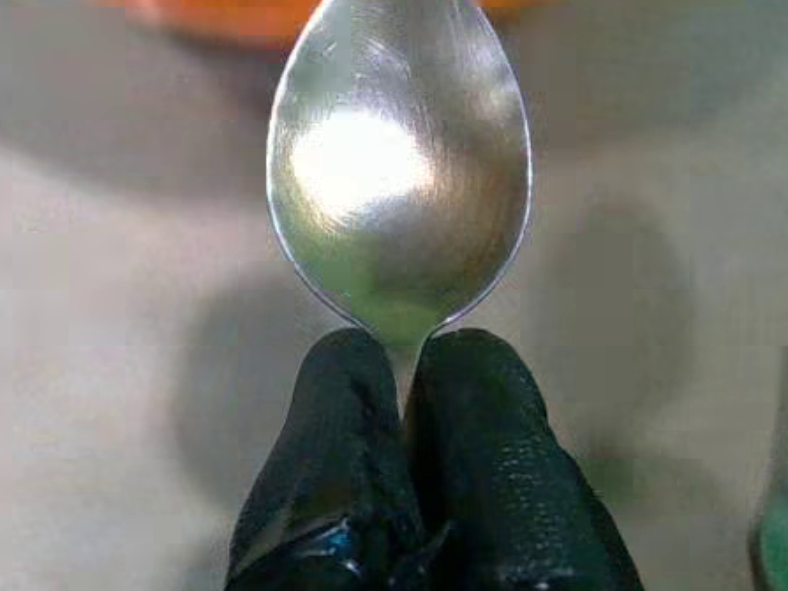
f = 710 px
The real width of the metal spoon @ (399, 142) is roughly 5cm.
